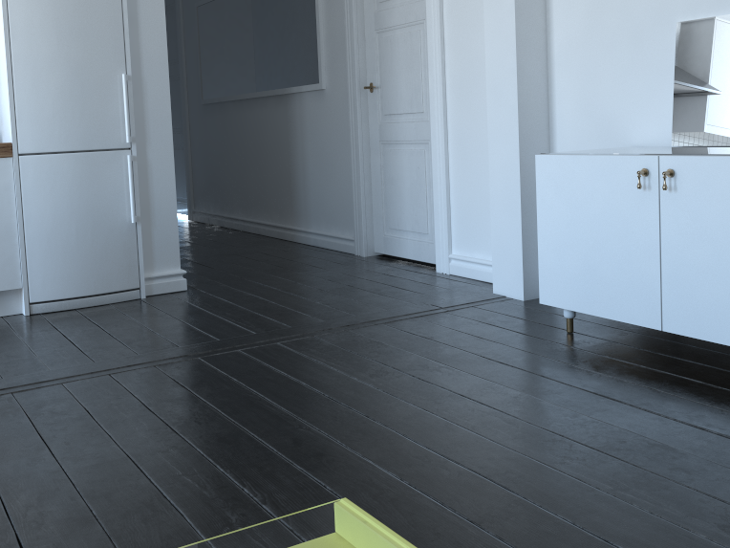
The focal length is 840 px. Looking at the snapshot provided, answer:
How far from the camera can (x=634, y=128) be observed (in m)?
3.66

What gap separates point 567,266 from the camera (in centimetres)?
335

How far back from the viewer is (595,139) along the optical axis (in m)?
3.85

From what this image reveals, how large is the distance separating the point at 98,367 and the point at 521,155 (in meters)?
2.14

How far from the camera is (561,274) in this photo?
3.38 m

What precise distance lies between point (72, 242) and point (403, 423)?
246cm

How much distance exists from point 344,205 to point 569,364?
3.02 metres

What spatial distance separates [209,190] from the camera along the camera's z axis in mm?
7980

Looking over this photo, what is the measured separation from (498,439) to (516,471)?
0.22m

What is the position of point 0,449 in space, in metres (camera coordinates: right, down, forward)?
(-1.05, 0.51, 2.46)

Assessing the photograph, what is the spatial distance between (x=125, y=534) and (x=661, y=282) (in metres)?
1.97

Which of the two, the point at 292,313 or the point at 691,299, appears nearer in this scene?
the point at 691,299

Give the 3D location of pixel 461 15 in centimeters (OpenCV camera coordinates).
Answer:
(53, -141, 451)

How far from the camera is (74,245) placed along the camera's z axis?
4302 mm

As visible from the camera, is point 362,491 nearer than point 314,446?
Yes

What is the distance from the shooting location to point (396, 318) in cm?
386

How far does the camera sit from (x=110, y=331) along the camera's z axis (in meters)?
3.84

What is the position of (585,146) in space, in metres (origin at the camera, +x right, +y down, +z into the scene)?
(1.02, -0.59, 3.92)

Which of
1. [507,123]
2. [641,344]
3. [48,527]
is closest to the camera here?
[48,527]

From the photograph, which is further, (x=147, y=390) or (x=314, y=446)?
(x=147, y=390)

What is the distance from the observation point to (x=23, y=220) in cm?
418

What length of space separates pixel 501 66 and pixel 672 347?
61.8 inches

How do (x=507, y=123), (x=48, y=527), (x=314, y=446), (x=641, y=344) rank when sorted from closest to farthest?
(x=48, y=527), (x=314, y=446), (x=641, y=344), (x=507, y=123)
